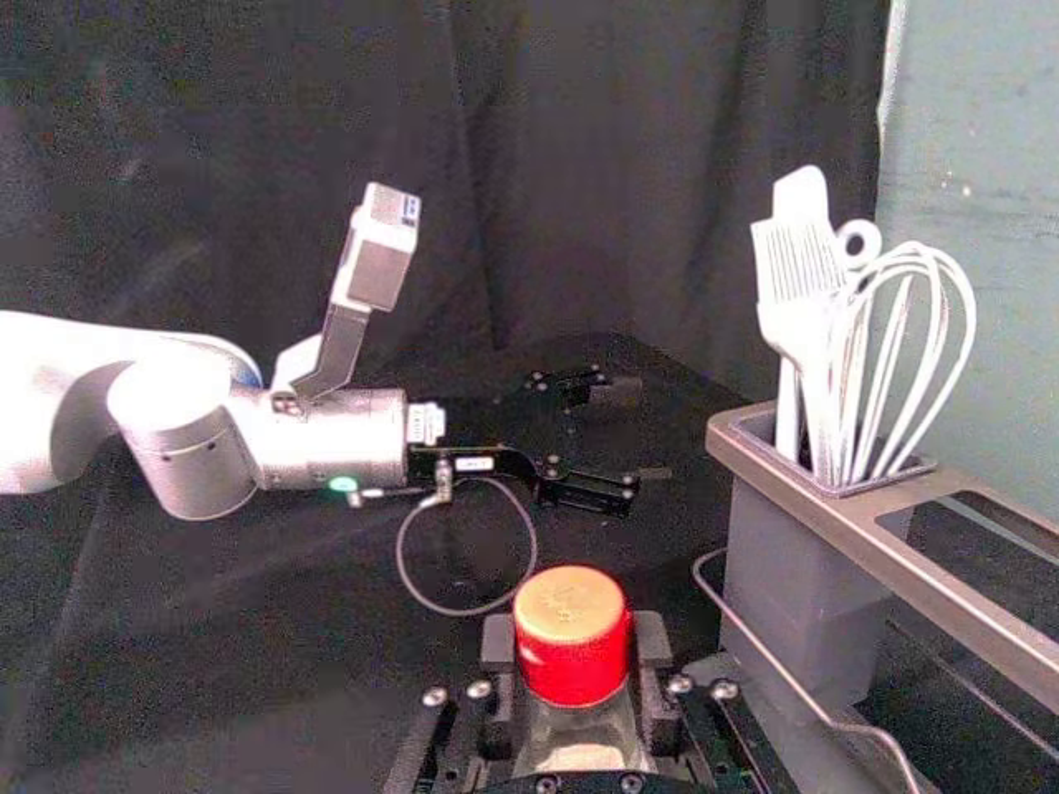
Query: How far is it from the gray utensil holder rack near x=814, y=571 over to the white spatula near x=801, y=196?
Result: ~5.9 inches
